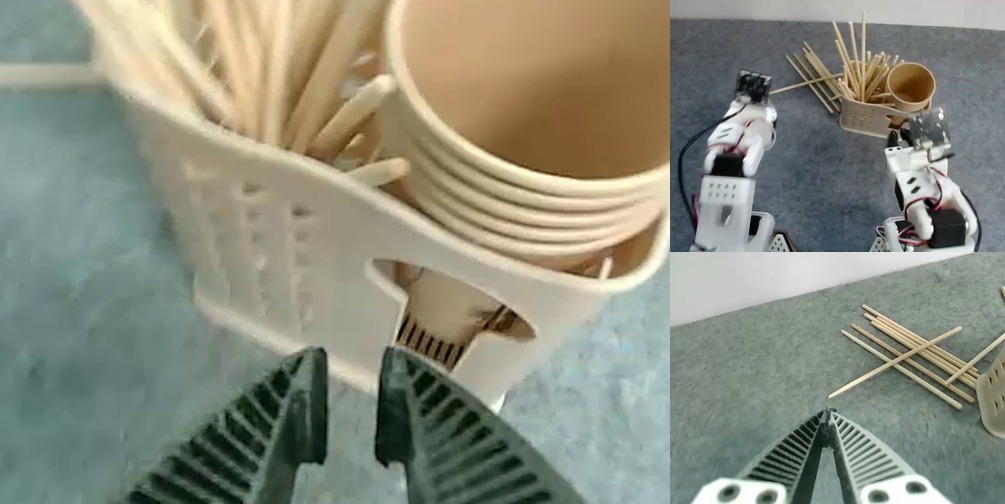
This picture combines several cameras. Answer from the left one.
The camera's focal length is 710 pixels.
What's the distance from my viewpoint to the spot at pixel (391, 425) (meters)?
I'd say 0.120 meters.
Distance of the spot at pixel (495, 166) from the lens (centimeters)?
Estimated at 13.4 centimeters.
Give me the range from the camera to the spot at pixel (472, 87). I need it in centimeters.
About 20.2 centimeters.
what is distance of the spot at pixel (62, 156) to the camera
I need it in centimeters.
Depth: 35.5 centimeters.
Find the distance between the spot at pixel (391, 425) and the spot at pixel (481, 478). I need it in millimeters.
Close to 26 millimeters.
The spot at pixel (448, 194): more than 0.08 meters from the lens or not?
Yes
